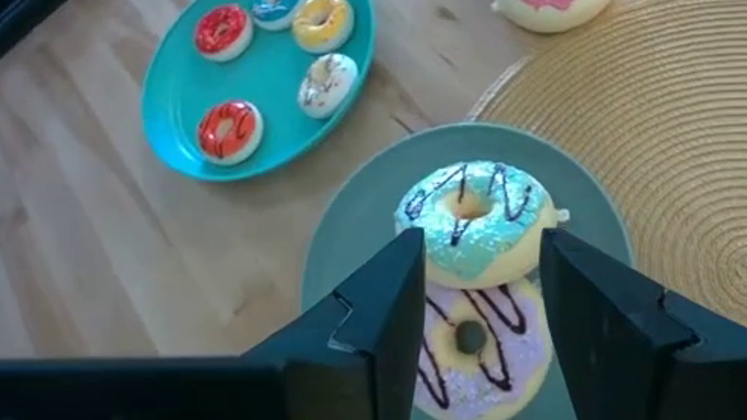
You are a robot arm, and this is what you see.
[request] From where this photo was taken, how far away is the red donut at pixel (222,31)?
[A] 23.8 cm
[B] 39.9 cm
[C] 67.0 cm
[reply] B
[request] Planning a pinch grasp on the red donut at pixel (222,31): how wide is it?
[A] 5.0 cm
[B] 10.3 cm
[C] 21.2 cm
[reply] A
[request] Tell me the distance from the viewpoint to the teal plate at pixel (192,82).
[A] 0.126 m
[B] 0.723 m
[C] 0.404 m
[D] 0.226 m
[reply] C
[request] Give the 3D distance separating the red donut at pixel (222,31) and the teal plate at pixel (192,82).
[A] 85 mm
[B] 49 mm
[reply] B
